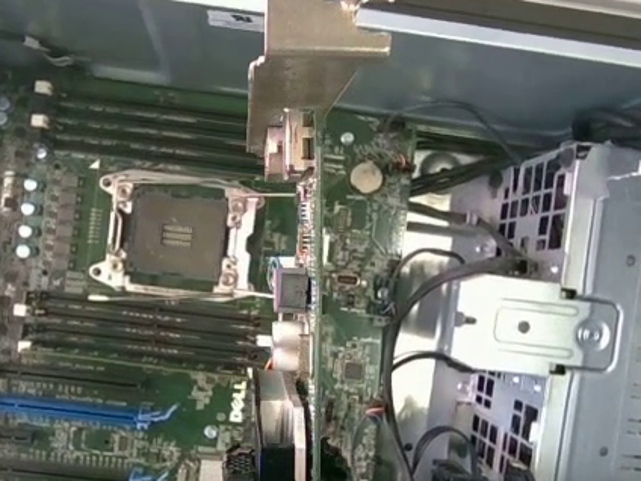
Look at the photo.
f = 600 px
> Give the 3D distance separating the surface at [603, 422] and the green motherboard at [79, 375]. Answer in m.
about 0.299 meters
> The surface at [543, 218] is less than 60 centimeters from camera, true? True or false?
true
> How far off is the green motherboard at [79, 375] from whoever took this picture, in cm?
about 35.1 centimeters
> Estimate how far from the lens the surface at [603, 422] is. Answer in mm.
about 318 millimeters
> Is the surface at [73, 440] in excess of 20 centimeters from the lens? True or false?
true
